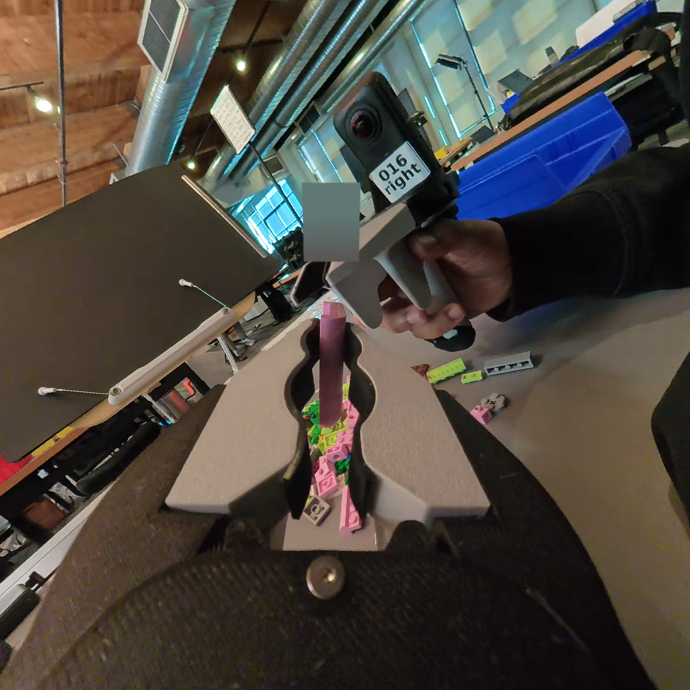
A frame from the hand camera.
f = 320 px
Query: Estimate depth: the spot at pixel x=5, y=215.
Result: approximately 409.6 cm
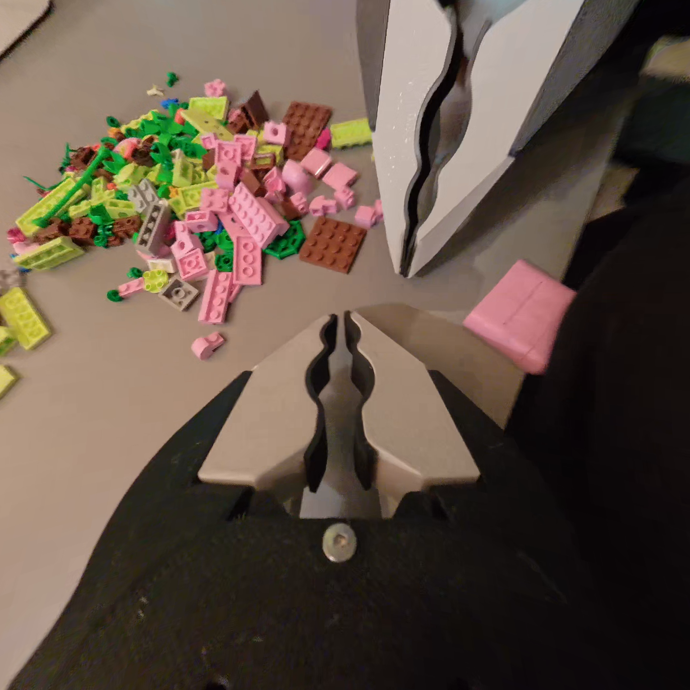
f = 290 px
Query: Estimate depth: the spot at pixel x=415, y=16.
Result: approximately 10.3 cm
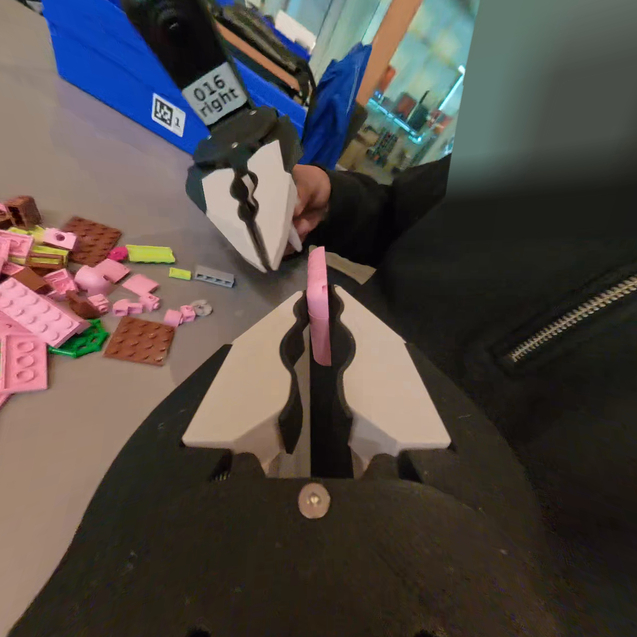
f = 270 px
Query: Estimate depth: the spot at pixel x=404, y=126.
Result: approximately 453.7 cm
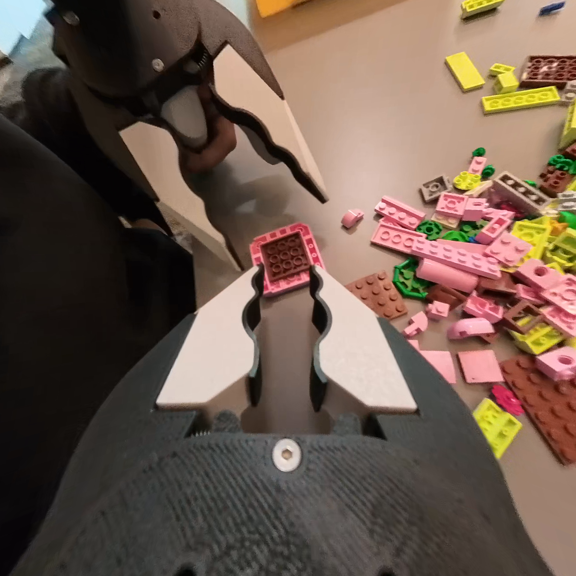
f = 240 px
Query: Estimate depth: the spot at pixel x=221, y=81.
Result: approximately 13.9 cm
